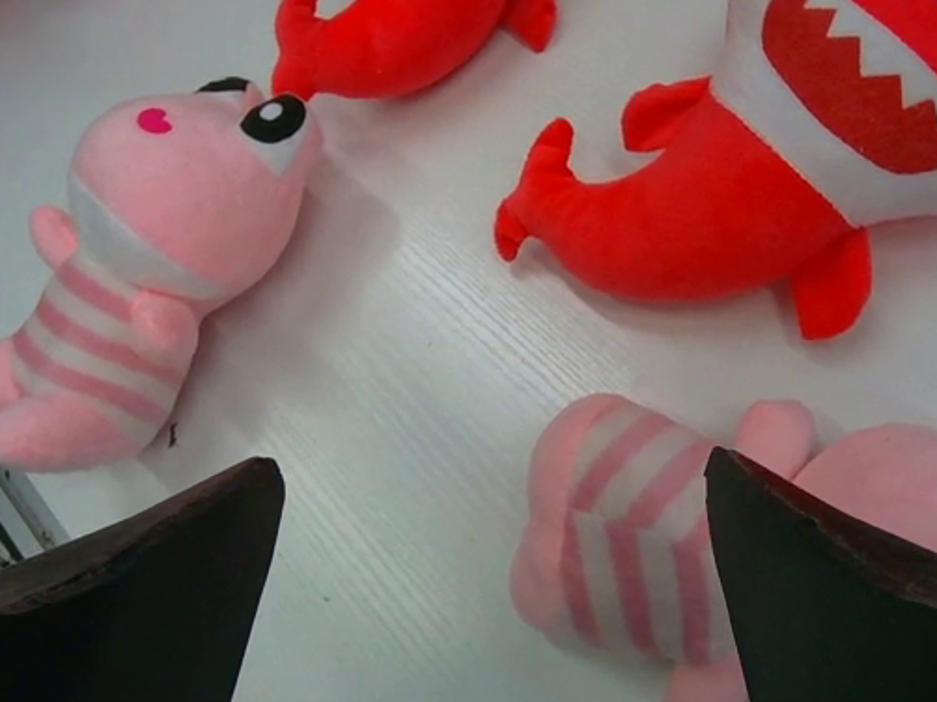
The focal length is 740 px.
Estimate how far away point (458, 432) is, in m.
0.33
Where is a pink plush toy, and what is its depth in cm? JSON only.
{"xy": [187, 183], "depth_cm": 29.3}
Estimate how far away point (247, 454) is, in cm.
34.7
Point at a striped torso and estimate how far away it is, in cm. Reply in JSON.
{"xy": [639, 570], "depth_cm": 23.3}
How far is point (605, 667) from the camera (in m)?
0.29
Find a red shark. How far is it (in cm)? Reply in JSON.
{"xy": [900, 75], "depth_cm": 24.0}
